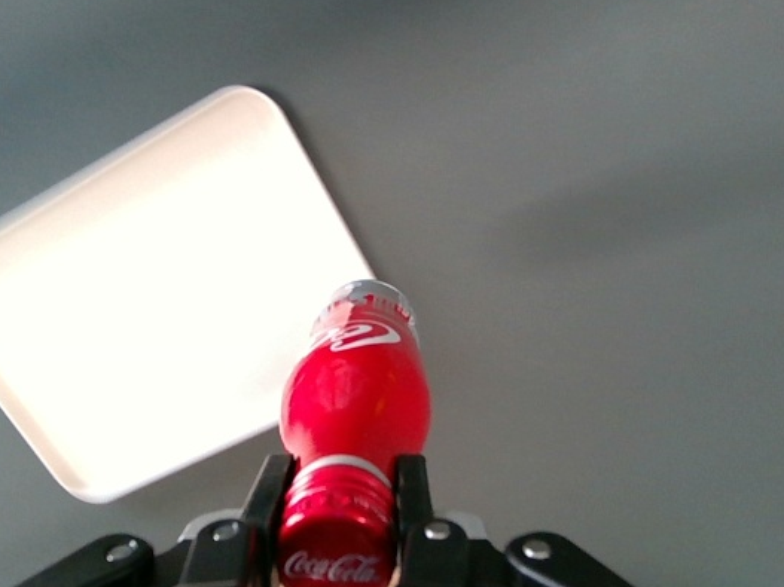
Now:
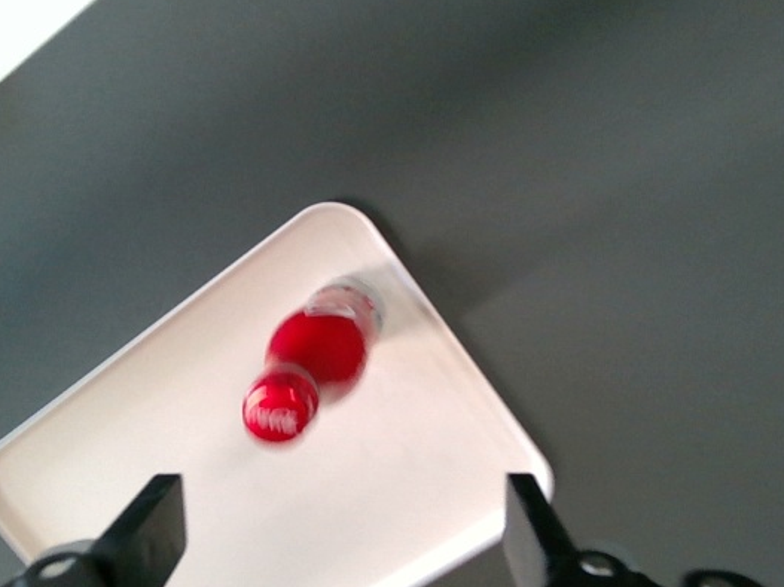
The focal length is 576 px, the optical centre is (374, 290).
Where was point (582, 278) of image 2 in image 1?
[453, 180]
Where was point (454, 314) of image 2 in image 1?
[344, 197]
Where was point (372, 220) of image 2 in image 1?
[282, 107]
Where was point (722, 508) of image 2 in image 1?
[541, 382]
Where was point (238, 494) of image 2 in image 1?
[152, 329]
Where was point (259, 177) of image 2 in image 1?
[187, 56]
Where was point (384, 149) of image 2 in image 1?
[297, 45]
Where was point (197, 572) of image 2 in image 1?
[114, 390]
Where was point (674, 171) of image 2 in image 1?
[539, 98]
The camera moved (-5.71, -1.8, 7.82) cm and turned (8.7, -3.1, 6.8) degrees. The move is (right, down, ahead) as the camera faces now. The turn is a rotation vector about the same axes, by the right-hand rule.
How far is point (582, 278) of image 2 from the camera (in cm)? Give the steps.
Same point in image 1: (453, 180)
Lens distortion: small
Without the rotation = (453, 180) rotated by (-8.7, 3.1, -6.8) degrees = (475, 258)
Shift in x = 475 - 582 = -107 px
Pixels from centre = 475 - 374 = 101 px
Depth = (focal length * move right - pixels from centre * move ahead) / shift = (576 * (-5.71) - 101 * 7.82) / (-107) = (-3288.96 - 789.82) / (-107) = -4078.78 / (-107) = 38.1 cm
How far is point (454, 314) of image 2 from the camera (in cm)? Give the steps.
Same point in image 1: (344, 197)
Lens distortion: small
Without the rotation = (344, 197) rotated by (-8.7, 3.1, -6.8) degrees = (370, 287)
Shift in x = 370 - 454 = -84 px
Pixels from centre = 370 - 374 = -4 px
Depth = (focal length * move right - pixels from centre * move ahead) / shift = (576 * (-5.71) - (-4) * 7.82) / (-84) = (-3288.96 - (-31.28)) / (-84) = -3257.68 / (-84) = 38.8 cm
